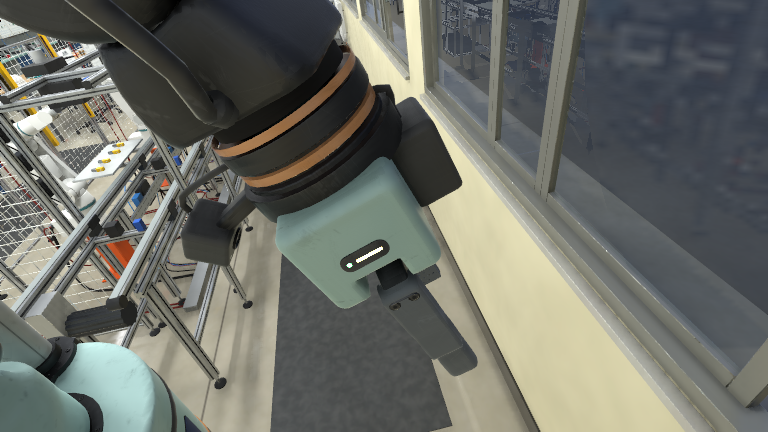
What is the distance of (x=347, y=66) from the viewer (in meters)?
0.122

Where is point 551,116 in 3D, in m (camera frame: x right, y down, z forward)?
(0.433, -0.257, 0.955)

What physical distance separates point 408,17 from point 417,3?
0.244 m

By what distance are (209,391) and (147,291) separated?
72.6 centimetres

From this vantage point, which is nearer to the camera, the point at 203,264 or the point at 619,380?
the point at 619,380

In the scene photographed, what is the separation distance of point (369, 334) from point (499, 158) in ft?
3.821

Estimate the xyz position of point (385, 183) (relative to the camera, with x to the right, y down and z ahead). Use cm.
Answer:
(0.0, -1.0, 11.8)

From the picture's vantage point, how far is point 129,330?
1798mm

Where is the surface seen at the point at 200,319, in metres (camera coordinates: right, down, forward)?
(-0.890, 0.502, 1.794)

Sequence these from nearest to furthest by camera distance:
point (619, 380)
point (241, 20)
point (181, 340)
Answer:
point (241, 20) → point (619, 380) → point (181, 340)

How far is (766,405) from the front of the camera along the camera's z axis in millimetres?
1462

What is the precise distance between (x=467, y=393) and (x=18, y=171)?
2102 mm

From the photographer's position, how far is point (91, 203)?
7.724 ft

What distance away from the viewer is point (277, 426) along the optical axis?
1.644 metres

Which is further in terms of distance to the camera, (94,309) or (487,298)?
(487,298)

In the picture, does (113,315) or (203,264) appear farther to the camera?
(203,264)

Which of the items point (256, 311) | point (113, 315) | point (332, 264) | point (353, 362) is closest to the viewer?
point (332, 264)

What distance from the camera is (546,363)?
121.2 cm

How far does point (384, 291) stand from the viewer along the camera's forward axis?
154mm

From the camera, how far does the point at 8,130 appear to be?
1.454 meters

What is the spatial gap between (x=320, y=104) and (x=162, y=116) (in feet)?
0.154

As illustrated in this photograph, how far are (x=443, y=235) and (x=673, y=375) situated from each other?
168.9 centimetres

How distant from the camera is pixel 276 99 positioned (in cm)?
10.5
